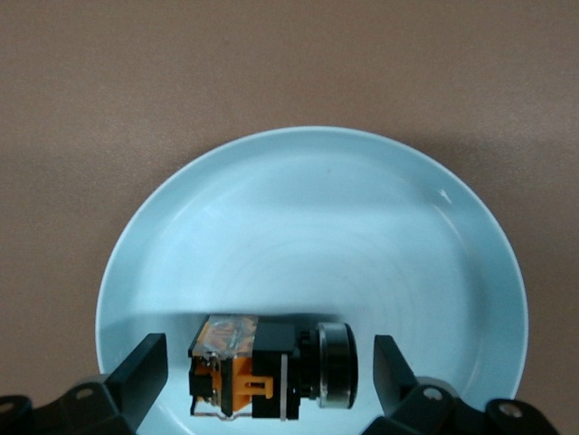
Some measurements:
camera to the orange switch at pixel (262, 372) distance pls
Answer:
Approx. 13.5 centimetres
camera to the light blue plate at pixel (317, 209) distance pls
Answer:
Approx. 15.2 centimetres
camera to the spot at (163, 107) distance pls
Answer:
Approx. 15.3 centimetres
camera to the spot at (279, 214) distance pls
Answer:
Approx. 15.3 centimetres
camera to the spot at (46, 256) distance pls
Answer:
Approx. 16.3 centimetres
